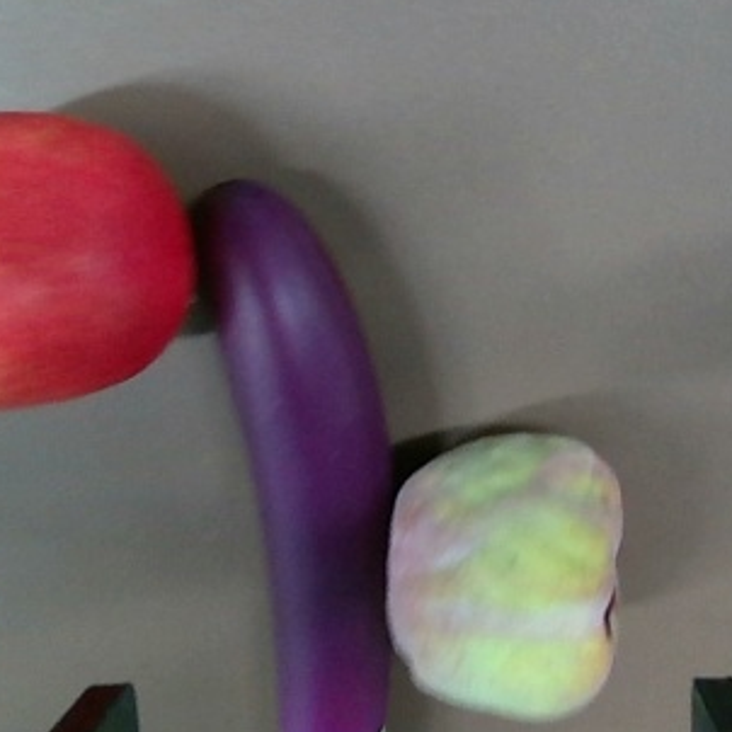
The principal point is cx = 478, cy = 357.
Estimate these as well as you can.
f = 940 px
Tell me the coordinates of the eggplant in the camera's frame of reference, where the axes are x right, y down, z forward, in inches.
-1.9, 1.2, 10.1
